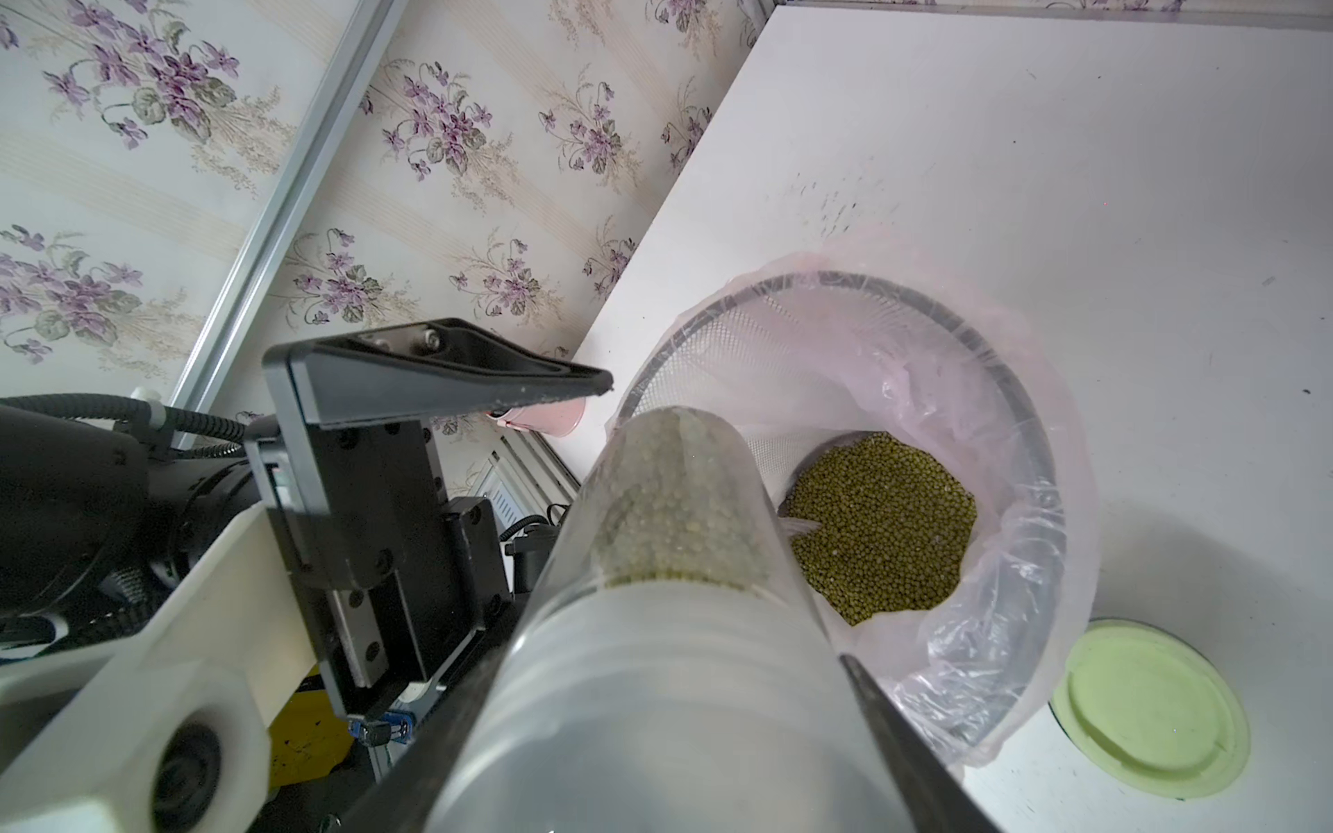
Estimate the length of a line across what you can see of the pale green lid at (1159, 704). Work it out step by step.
Physical span ≈ 7.8 cm
Endpoints: (1122, 780), (1189, 646)
Span in the image = √((1189 − 1122)² + (780 − 646)²) = 150 px
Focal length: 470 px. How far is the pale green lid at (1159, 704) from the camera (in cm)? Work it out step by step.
Distance = focal length × physical span / span in the image = 470 × 7.8 / 150 = 24.4 cm
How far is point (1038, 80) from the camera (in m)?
0.467
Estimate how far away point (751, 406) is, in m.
0.352
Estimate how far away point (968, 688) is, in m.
0.174
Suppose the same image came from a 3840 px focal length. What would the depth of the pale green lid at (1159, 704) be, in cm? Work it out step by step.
Distance = focal length × physical span / span in the image = 3840 × 7.8 / 150 = 199.7 cm
